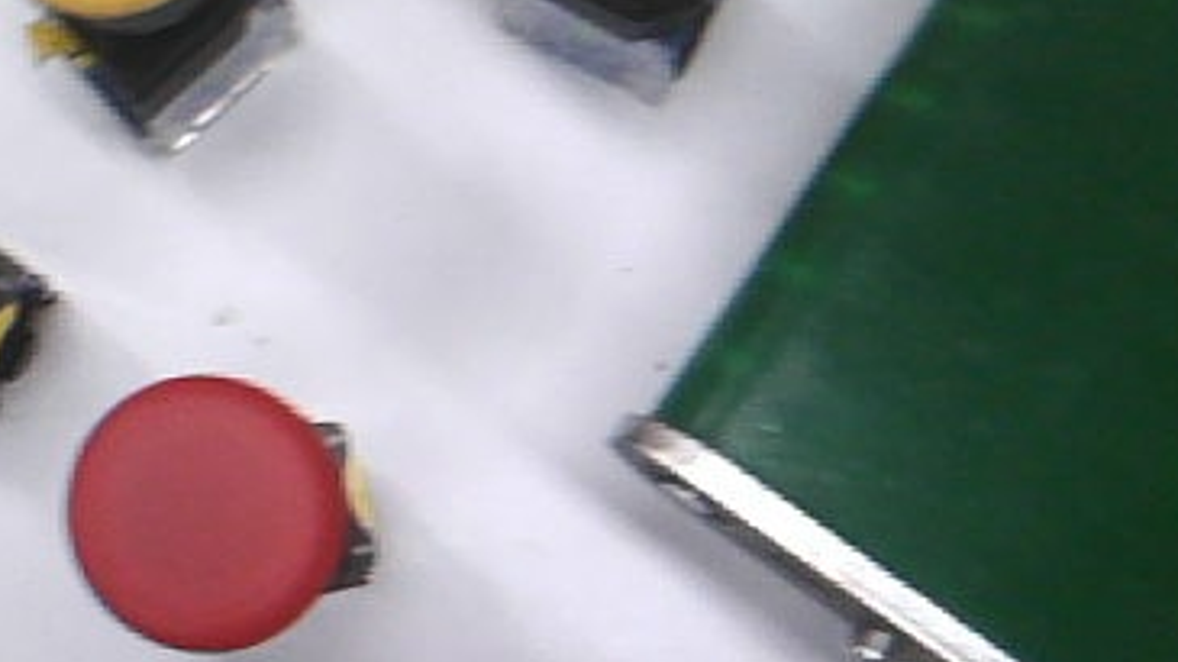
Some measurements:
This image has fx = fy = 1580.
I'm about to grab the red button. How wide is it (mm)? Tell me briefly.

38 mm, roughly.

